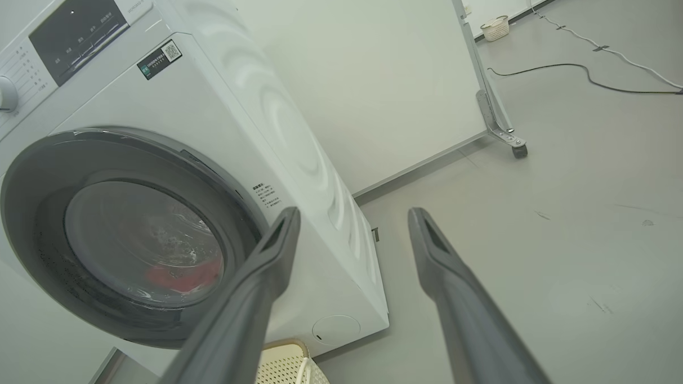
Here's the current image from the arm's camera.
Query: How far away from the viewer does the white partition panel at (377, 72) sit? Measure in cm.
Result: 86.7
